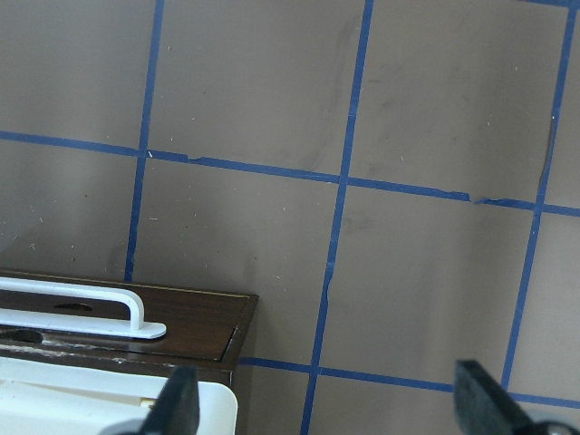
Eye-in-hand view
fingers to the white bar handle forward along the gripper's axis: 18.5 centimetres
sideways offset of the white bar handle from fingertips: 14.3 centimetres to the left
